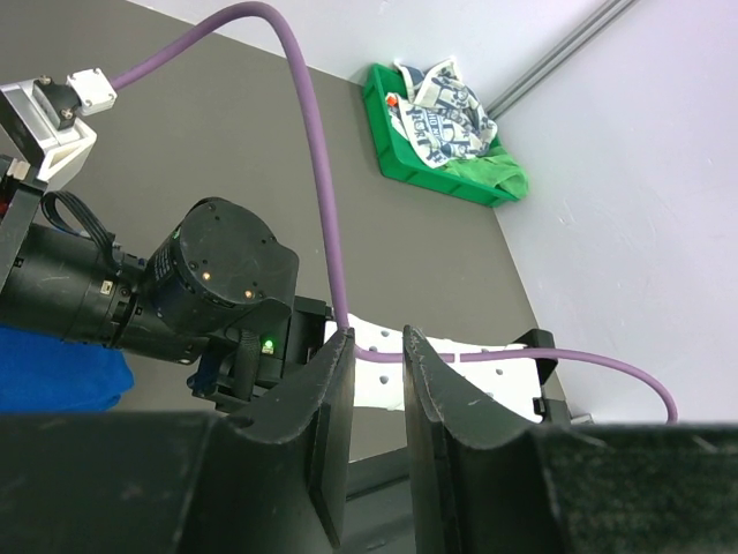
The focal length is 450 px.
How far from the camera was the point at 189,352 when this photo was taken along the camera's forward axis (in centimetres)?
27.9

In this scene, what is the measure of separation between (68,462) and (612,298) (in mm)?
995

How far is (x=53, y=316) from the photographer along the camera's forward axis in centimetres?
23.3

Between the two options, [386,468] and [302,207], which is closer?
[386,468]

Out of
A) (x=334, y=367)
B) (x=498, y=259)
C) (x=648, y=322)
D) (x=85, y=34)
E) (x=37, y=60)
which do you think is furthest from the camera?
(x=498, y=259)

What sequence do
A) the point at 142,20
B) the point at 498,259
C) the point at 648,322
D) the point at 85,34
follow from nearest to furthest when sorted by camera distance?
the point at 85,34 → the point at 142,20 → the point at 648,322 → the point at 498,259

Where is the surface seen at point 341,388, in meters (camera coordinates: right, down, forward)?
(-0.007, 0.024, 0.100)

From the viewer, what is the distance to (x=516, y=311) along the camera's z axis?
0.938 metres

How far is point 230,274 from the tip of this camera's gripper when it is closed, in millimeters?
104

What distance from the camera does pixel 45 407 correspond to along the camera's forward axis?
0.350 metres

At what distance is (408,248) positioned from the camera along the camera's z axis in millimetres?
810

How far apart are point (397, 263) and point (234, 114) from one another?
35.3cm

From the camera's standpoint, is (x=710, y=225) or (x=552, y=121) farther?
(x=552, y=121)

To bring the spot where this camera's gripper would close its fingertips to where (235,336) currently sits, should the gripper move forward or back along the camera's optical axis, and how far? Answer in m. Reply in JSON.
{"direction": "forward", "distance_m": 0.118}

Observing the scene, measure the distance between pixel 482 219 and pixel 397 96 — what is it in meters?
0.325

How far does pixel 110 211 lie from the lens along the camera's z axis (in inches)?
20.40

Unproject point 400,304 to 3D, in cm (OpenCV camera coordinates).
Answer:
(4.2, 4.3, 74.1)

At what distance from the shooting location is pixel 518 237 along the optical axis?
1063 mm

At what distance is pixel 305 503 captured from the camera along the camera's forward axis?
61 millimetres

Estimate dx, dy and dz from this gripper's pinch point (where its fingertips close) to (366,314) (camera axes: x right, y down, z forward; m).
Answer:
(-0.014, 0.037, 0.537)

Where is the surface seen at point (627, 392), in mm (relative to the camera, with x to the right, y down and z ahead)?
(493, 224, 869)

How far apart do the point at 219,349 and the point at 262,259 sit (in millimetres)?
80

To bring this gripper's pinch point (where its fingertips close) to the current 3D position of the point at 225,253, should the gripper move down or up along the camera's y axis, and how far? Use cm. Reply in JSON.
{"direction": "up", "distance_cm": 3.1}

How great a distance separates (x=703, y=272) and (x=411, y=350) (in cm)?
86.3

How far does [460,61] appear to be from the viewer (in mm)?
957

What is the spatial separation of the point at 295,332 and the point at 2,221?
0.561 feet

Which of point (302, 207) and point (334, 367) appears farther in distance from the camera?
point (302, 207)
